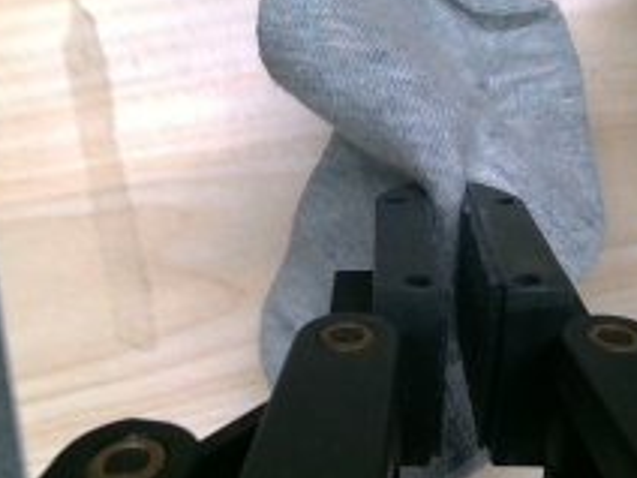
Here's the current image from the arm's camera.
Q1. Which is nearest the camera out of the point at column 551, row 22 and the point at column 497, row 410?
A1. The point at column 497, row 410

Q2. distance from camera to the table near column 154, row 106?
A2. 16.9 centimeters

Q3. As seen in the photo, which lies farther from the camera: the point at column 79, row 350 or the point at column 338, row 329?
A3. The point at column 79, row 350

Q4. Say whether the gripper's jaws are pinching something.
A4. Yes, they are.

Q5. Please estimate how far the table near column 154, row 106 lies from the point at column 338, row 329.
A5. 10.9 centimeters

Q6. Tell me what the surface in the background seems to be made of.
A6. It seems to be made of light-coloured wood.

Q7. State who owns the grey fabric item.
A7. The photo doesn't show who owns it, so I can't tell.

